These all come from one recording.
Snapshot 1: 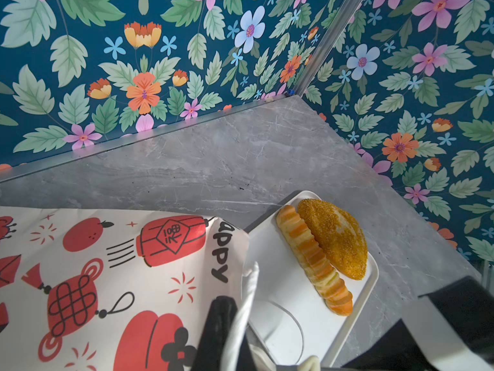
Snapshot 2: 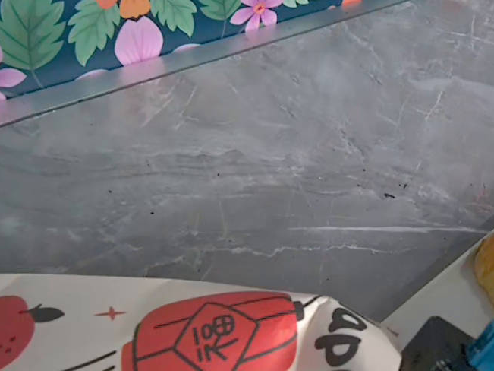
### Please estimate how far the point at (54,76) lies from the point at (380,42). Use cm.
About 30.6 cm.

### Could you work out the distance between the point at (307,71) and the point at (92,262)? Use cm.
Approximately 25.4 cm.

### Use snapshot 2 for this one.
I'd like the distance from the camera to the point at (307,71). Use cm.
Somewhere near 51.3 cm.

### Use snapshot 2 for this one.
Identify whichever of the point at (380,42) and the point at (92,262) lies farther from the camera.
The point at (380,42) is more distant.

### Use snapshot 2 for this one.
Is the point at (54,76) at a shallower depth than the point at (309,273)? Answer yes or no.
No

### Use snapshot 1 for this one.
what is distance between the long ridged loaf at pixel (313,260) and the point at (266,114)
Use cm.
approx 41.8 cm

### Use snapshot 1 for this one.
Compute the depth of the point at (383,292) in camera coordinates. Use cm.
47.0 cm from the camera.

